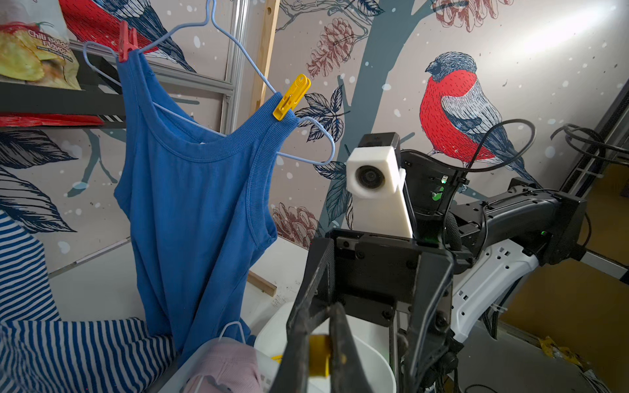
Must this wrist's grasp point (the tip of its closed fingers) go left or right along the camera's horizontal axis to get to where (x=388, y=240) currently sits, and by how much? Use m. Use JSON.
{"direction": "right", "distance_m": 0.063}

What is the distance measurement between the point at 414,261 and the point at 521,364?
72.7cm

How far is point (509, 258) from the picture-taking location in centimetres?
38.7

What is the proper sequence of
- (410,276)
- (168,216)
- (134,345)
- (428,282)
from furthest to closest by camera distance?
(134,345), (168,216), (410,276), (428,282)

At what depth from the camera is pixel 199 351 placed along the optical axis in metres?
0.31

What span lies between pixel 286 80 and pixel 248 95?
153mm

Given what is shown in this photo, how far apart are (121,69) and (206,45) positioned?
435 millimetres

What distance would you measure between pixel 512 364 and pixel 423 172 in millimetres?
688

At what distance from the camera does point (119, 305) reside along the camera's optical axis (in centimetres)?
44.0

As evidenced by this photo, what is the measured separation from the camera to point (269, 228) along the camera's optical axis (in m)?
0.36

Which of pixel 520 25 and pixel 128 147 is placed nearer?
pixel 128 147

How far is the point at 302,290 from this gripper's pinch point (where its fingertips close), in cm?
5.4

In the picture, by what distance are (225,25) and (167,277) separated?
702 mm

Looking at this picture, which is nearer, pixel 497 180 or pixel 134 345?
pixel 134 345

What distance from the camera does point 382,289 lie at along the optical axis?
188 millimetres

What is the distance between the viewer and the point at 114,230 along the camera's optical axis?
23.32 inches

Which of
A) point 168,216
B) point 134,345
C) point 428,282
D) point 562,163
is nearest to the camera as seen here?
point 428,282

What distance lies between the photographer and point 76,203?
50.7 centimetres

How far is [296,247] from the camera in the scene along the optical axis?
771 mm

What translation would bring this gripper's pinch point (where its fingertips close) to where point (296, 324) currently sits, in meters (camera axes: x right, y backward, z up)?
(-0.006, 0.013, 0.004)

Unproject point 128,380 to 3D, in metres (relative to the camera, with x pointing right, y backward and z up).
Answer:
(-0.260, -0.311, -0.248)

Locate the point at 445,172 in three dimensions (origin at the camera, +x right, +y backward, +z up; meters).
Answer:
(0.137, -0.227, 0.019)

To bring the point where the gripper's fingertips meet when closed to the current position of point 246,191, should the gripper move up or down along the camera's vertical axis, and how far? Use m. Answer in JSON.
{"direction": "up", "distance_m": 0.052}

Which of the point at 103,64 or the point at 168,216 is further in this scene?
the point at 103,64

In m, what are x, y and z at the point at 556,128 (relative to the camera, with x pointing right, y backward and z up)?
(0.605, -0.547, 0.148)

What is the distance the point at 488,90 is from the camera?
56.9cm

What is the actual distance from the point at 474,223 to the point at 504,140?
447 millimetres
